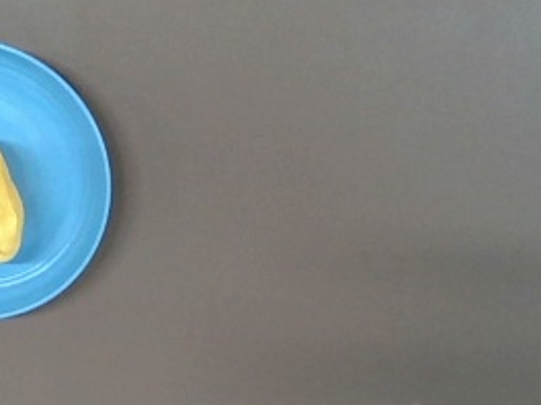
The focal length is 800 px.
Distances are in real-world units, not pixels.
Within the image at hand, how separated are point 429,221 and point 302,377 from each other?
0.487 feet

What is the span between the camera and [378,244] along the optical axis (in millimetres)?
592

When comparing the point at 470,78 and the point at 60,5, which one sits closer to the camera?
the point at 60,5

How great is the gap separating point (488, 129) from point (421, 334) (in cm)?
15.6

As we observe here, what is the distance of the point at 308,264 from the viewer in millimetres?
590

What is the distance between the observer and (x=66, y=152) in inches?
21.45

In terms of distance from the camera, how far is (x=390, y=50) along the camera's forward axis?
56.6cm

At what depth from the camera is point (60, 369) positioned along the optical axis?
1.918 feet

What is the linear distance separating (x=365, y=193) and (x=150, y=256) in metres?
0.161

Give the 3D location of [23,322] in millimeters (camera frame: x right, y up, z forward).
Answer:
(-185, -90, 574)

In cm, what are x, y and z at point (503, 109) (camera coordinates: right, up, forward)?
(15.8, 6.4, 58.3)

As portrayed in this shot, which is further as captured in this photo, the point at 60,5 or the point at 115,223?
the point at 115,223

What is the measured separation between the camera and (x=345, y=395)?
614 millimetres

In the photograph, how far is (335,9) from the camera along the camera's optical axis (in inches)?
21.90

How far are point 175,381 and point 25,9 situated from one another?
0.963 ft

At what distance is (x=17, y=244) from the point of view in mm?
523

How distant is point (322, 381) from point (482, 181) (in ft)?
0.613

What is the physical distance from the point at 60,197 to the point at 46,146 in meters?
0.038

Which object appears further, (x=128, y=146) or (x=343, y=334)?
(x=343, y=334)

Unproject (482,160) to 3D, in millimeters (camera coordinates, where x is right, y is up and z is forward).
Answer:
(147, 29, 589)

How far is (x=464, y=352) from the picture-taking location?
2.023ft
